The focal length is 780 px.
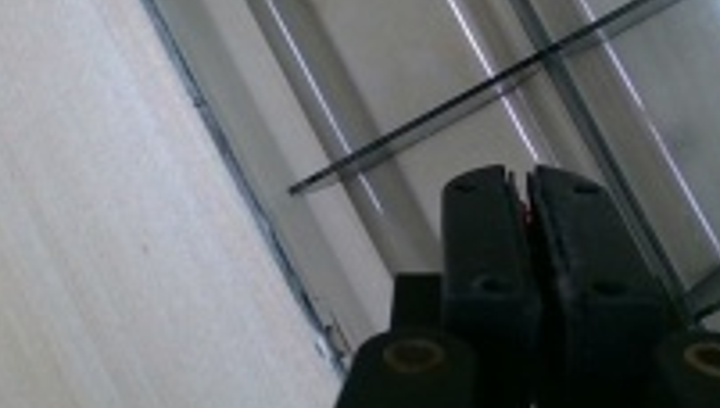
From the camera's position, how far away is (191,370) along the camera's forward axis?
0.195 meters

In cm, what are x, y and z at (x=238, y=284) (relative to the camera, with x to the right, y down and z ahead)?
(-2.8, 1.9, 19.1)

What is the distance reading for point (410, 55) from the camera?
7.03 inches

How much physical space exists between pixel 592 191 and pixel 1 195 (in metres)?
0.158

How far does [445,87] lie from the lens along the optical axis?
0.582ft

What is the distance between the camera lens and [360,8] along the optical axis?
180 millimetres

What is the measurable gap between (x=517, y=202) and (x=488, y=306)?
28 mm

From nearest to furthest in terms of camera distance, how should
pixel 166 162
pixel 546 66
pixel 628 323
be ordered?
1. pixel 628 323
2. pixel 546 66
3. pixel 166 162

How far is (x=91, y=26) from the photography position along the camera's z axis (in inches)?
7.71

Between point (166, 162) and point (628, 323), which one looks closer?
point (628, 323)

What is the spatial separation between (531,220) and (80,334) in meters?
0.138

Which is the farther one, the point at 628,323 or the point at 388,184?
the point at 388,184

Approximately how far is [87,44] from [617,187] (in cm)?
13.2

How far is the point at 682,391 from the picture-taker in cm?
6.3

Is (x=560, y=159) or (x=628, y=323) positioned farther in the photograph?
(x=560, y=159)

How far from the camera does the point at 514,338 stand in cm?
7.6

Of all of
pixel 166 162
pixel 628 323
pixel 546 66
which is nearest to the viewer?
pixel 628 323

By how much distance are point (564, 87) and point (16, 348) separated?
0.149 meters

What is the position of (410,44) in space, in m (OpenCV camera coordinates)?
(0.012, -0.037, 0.178)

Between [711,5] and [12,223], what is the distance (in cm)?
17.5

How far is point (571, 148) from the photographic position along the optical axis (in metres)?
0.172

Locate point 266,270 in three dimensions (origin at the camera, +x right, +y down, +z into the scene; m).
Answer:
(-0.021, 0.016, 0.189)

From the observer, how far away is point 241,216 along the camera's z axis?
0.190 m
